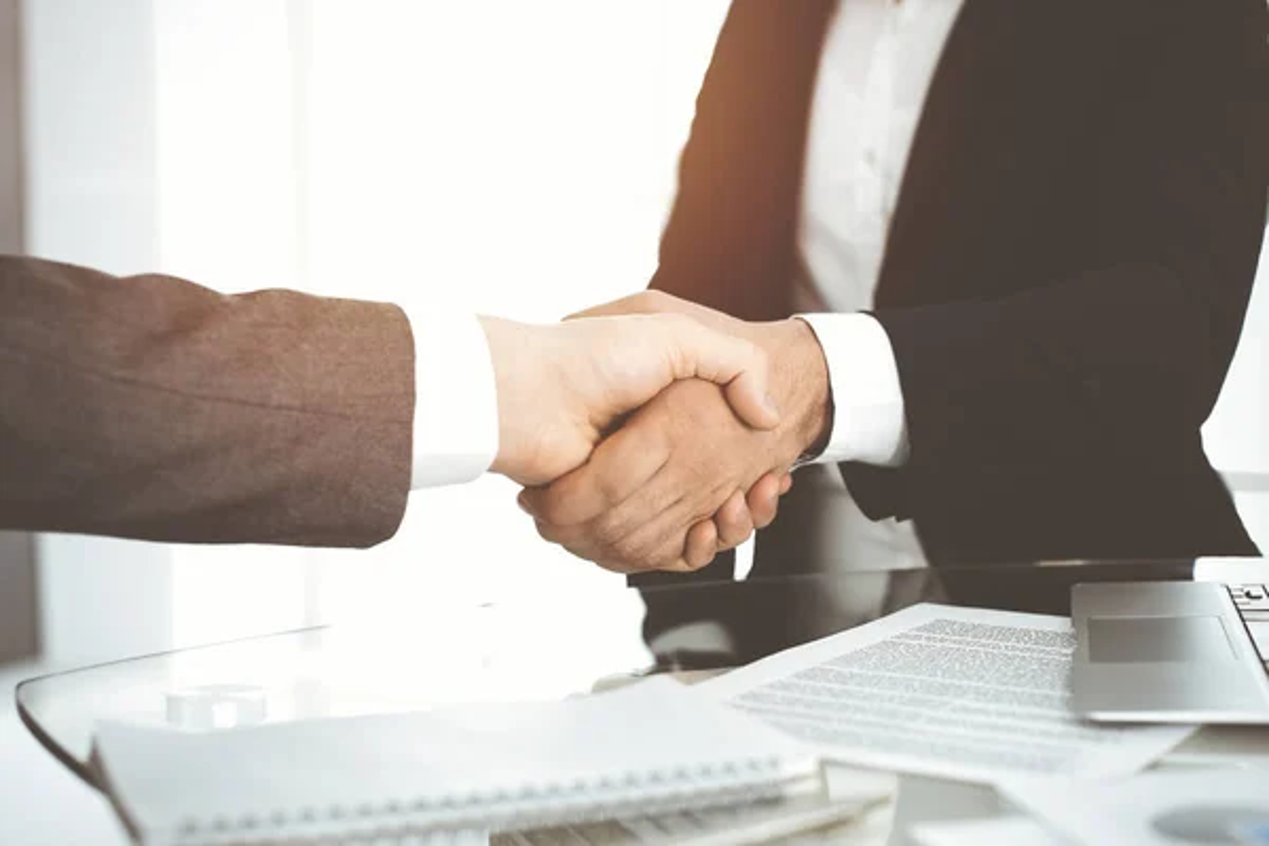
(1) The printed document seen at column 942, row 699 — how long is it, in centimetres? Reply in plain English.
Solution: Based on the photo, the length of the printed document seen at column 942, row 699 is estimated at 25.0 centimetres.
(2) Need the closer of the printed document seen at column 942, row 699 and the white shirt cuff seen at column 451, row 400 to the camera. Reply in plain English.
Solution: In this photo, of the printed document seen at column 942, row 699 and the white shirt cuff seen at column 451, row 400, the one closer to the camera is the printed document.
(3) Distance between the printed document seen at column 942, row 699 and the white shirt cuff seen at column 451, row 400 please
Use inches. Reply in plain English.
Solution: The distance separating the printed document seen at column 942, row 699 and the white shirt cuff seen at column 451, row 400 is roughly 15.0 inches.
